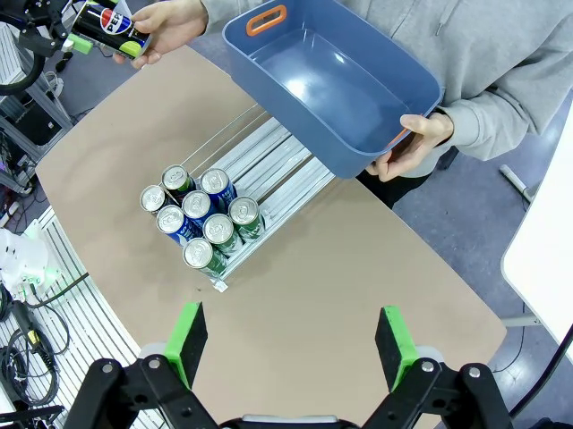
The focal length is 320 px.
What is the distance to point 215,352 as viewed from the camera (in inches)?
23.60

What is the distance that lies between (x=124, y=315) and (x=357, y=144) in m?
0.58

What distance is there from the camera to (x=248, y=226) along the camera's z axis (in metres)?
0.54

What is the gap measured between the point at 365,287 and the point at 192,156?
0.49m

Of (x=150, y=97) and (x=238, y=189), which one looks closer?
(x=238, y=189)

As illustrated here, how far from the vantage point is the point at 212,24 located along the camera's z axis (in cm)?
44.1

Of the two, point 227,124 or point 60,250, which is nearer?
point 227,124

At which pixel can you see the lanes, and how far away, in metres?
(269, 156), 0.713 metres

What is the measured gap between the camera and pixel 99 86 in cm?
189.1

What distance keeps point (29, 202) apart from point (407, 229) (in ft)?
7.21

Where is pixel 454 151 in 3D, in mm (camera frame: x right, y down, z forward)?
(872, -364, 1486)

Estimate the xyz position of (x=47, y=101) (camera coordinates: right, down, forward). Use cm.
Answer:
(-134.6, -68.1, 137.3)

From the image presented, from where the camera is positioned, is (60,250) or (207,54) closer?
(60,250)

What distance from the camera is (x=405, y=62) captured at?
41.7cm

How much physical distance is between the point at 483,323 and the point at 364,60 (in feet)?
1.95

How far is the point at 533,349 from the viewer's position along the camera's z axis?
134.2 centimetres

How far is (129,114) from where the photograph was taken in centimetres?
77.6

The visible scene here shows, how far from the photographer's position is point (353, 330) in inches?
23.88
